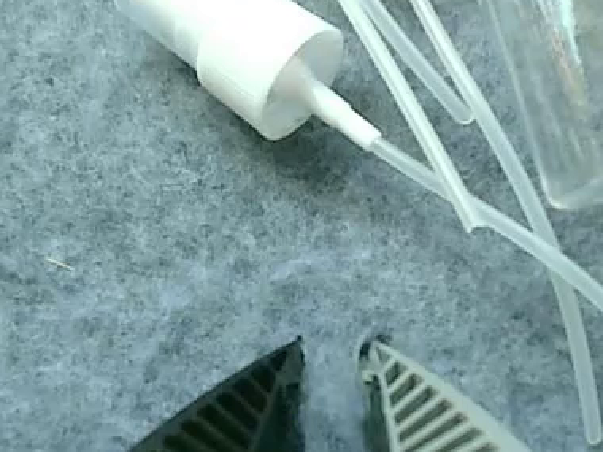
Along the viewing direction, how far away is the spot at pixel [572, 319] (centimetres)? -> Approx. 12.8 centimetres
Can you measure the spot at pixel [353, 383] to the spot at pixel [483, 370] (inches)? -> Approx. 1.0 inches
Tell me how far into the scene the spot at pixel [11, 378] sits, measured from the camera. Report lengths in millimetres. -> Approx. 150 millimetres
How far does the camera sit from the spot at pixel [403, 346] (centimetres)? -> Approx. 13.4 centimetres
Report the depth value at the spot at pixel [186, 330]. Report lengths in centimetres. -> Approx. 14.3 centimetres
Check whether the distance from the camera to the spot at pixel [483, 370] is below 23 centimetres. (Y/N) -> Y
